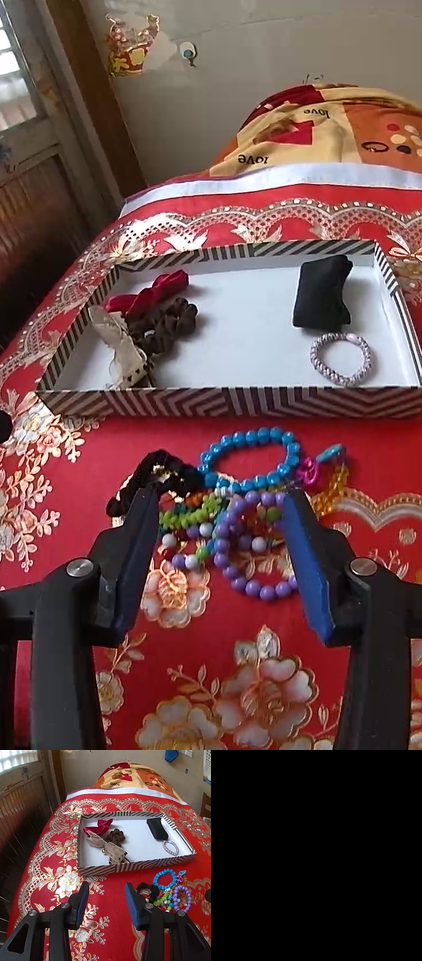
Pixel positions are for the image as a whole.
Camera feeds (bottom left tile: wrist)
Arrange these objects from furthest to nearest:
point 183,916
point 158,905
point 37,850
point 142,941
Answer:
point 37,850 > point 158,905 > point 142,941 > point 183,916

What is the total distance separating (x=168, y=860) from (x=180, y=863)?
0.071m

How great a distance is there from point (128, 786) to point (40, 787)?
503 mm

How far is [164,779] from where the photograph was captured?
2.149ft

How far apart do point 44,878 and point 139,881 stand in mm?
232

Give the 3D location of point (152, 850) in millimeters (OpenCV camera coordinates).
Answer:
(134, -15, 299)

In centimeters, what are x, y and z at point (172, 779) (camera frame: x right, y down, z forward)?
(56.1, -64.7, 63.5)

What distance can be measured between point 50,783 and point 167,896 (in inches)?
33.53

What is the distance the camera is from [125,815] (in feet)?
1.275

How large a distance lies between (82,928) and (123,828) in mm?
313

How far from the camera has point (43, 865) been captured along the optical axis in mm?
273

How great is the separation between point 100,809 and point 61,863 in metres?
0.289

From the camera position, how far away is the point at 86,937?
0.164 meters

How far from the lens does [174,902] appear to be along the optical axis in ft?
0.593

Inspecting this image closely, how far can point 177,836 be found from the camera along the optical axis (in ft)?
1.067

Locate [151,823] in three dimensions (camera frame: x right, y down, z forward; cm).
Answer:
(15.6, -11.1, 34.9)

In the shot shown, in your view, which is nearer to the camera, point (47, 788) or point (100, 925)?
point (100, 925)

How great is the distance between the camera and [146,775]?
58.4 centimetres

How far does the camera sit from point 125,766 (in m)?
0.593

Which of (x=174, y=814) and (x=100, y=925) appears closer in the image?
(x=100, y=925)

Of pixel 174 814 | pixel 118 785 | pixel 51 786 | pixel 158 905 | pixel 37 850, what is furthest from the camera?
pixel 51 786

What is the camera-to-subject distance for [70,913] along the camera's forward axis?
7.1 cm

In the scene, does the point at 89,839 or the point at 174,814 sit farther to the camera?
the point at 174,814
